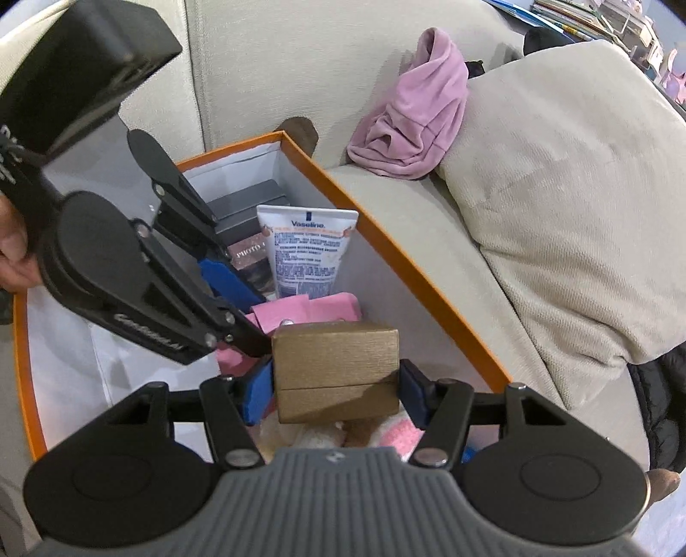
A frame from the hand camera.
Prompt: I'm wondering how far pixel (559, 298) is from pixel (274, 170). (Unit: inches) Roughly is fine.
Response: ~10 in

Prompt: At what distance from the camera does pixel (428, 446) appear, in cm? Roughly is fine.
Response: 6 cm from the camera.

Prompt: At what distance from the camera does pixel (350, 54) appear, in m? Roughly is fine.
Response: Roughly 0.32 m.

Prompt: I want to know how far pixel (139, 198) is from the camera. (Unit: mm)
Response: 126 mm or so.

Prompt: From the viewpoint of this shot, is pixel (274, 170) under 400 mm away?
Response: yes

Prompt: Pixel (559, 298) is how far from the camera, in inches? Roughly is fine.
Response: Roughly 9 in.

